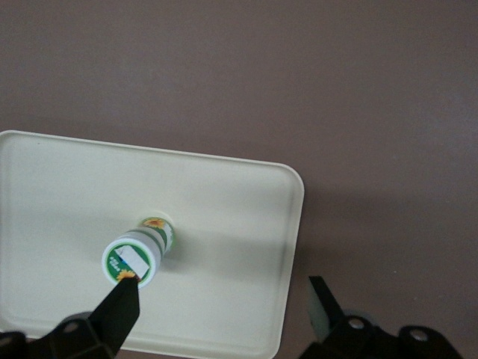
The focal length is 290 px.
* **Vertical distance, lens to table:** 13.7 inches
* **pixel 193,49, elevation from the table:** 0.0 inches
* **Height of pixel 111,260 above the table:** 3.3 inches
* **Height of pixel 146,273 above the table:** 3.3 inches
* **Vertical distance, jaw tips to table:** 8.0 inches
